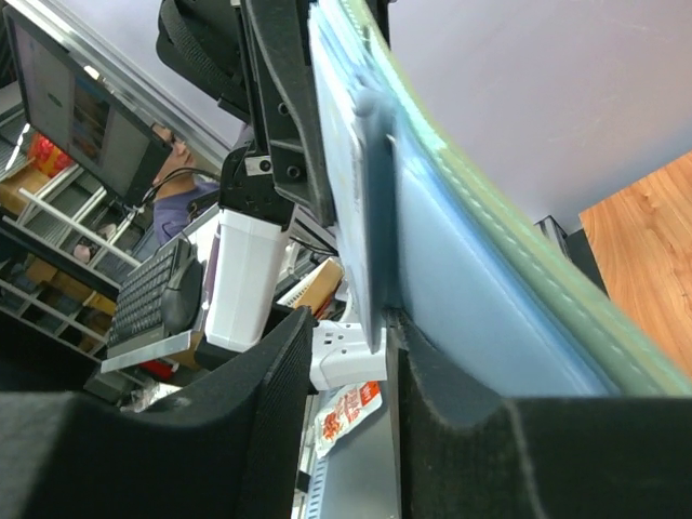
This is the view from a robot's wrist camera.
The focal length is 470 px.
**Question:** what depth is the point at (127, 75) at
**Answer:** 65.3 centimetres

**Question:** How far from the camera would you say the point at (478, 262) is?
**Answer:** 8.9 centimetres

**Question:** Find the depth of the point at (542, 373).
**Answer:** 8.2 centimetres

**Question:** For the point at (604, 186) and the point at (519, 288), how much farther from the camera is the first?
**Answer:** 58.4 centimetres

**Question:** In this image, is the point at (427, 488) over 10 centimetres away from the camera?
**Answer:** no

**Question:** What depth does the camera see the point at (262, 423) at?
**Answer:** 8.6 centimetres

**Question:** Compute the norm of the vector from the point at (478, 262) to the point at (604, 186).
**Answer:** 68.8 centimetres

